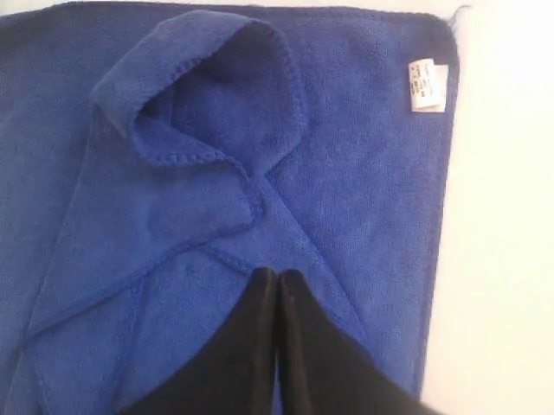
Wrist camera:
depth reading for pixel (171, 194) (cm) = 24
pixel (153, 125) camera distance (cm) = 22
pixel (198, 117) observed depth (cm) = 24
